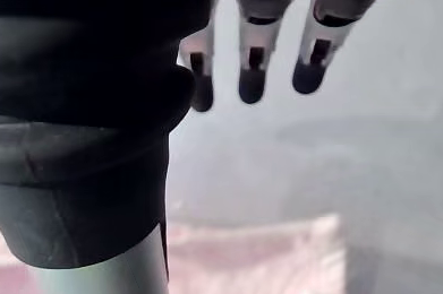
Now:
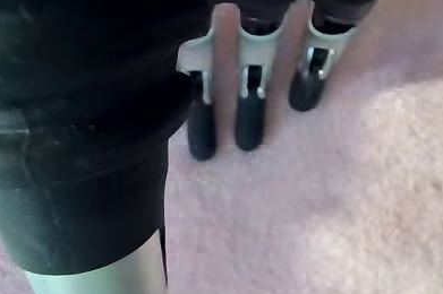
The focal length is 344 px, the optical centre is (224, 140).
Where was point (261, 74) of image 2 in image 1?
moved
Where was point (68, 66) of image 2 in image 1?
on the gripper
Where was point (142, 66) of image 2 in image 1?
on the gripper
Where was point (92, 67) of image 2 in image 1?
on the gripper
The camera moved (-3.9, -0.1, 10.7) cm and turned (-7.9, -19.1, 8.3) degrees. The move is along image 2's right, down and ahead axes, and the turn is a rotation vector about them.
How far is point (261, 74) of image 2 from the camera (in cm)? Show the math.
In image 1: it moved, so can't triangulate
Depth ≈ 18.3 cm
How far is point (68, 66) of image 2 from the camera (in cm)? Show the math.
In image 1: it moves with the camera, so can't triangulate
Depth ≈ 4.9 cm
